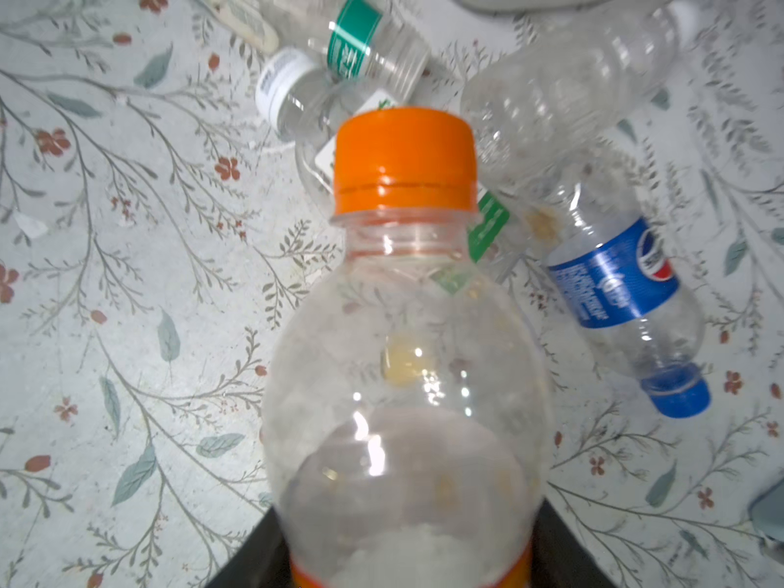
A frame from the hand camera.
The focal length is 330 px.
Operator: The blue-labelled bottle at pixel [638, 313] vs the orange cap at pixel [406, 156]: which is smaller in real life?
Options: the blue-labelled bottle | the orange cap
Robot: the orange cap
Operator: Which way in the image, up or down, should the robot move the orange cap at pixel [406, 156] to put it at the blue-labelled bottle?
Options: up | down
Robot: down
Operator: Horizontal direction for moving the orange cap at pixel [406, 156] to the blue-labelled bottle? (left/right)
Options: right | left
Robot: right
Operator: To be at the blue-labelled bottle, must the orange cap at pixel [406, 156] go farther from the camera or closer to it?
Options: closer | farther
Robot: farther
